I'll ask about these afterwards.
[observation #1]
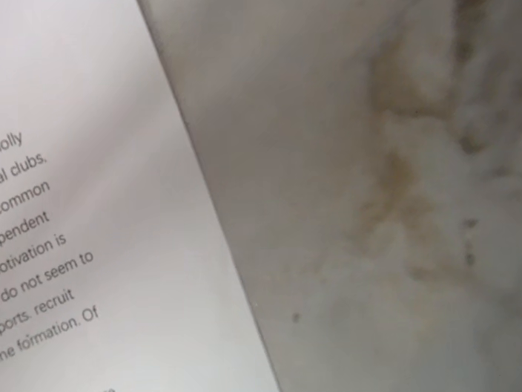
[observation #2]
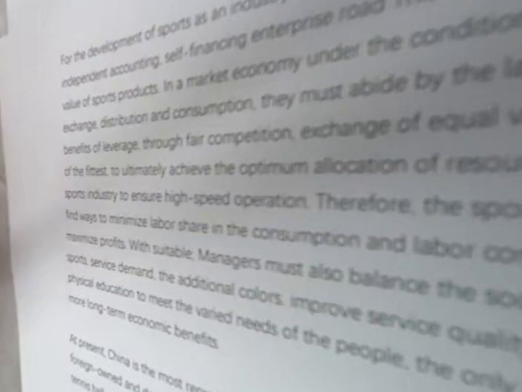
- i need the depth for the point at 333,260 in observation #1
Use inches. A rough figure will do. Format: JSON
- {"value_in": 4}
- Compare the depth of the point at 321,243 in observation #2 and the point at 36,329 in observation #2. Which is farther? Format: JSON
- {"value": "point at 36,329 in observation #2"}
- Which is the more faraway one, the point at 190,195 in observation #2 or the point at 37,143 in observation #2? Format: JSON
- {"value": "point at 37,143 in observation #2"}
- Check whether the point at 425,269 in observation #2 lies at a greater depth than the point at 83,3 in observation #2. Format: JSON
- {"value": false}
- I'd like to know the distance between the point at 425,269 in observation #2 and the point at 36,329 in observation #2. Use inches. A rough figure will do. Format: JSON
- {"value_in": 5}
